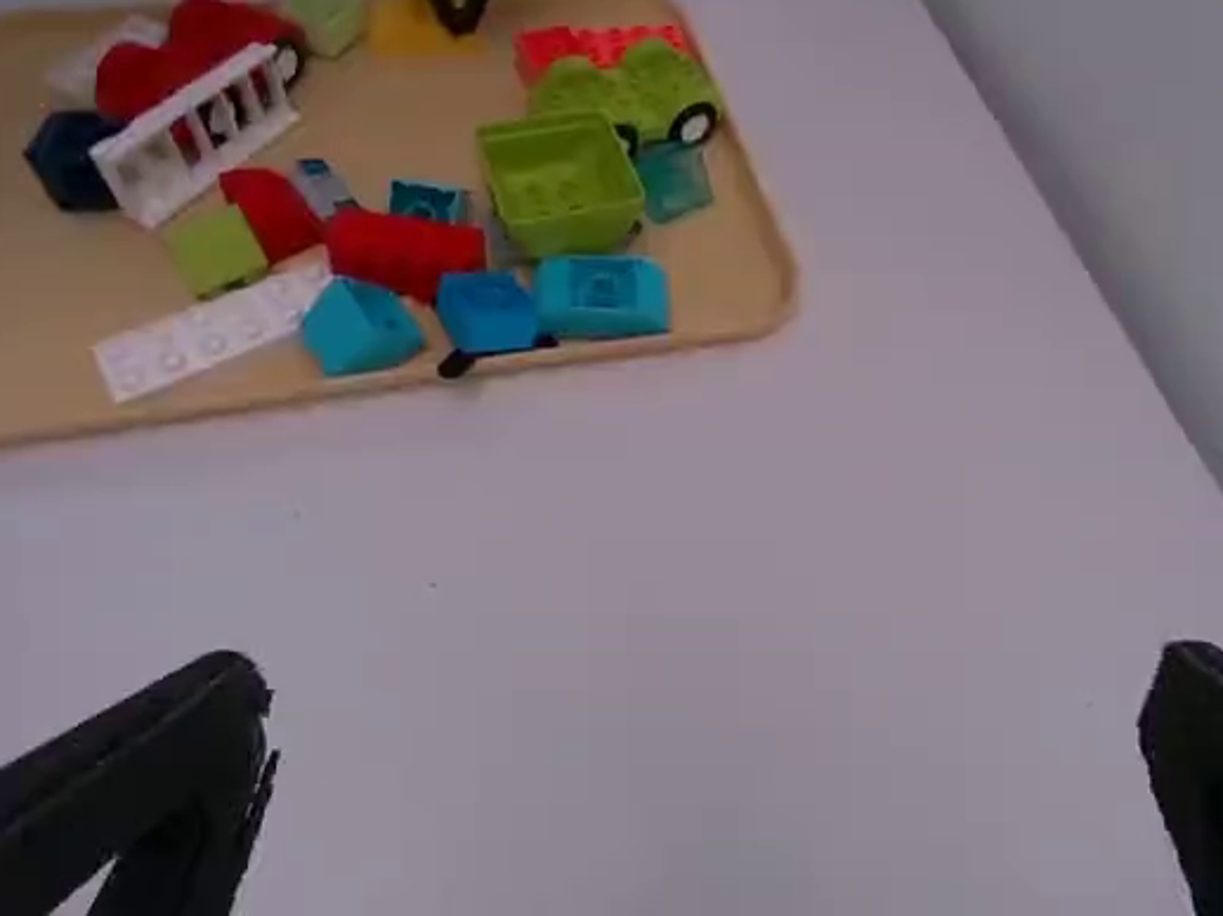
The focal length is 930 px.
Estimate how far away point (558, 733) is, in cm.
31.9
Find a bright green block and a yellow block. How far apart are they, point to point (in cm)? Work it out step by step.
Bright green block: at (216, 253), depth ≈ 39.0 cm
Yellow block: at (404, 29), depth ≈ 50.7 cm
Gap in the image plane ≈ 14.3 cm
Depth gap = 50.7 - 39.0 = 11.7 cm
Straight-line distance = sqrt(gap in the image plane^2 + depth gap^2) = sqrt(14.3^2 + 11.7^2) = 18.5 cm
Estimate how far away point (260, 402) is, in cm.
37.0
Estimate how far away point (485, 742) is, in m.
0.313
